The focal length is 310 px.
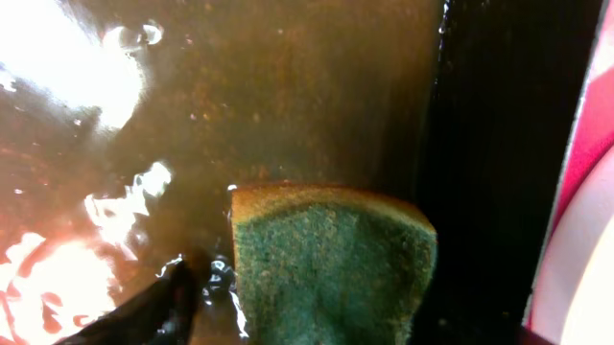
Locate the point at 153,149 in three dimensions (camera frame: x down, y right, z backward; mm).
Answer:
(-7, -43, -86)

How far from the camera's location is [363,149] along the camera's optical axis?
98 mm

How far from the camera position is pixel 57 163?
82 mm

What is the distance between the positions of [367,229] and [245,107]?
4.8cm

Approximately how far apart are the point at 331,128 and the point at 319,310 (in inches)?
2.06

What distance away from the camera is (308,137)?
9.4 cm

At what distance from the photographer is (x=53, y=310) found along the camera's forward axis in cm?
9.1

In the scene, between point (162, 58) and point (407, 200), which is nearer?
point (162, 58)

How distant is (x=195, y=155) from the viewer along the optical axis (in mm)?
89

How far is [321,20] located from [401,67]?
0.091ft

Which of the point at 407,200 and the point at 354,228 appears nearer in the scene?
the point at 354,228

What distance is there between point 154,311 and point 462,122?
0.299 ft

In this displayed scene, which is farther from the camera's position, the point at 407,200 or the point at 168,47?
the point at 407,200

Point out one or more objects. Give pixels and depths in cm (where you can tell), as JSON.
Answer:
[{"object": "tub", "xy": [499, 144]}, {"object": "green sponge", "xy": [331, 268], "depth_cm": 8.3}]

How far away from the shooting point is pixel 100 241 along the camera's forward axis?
89mm

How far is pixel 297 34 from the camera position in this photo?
0.09 metres

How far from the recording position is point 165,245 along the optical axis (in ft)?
0.31

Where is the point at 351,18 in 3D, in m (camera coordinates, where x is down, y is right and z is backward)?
(-0.044, 0.012, -0.088)
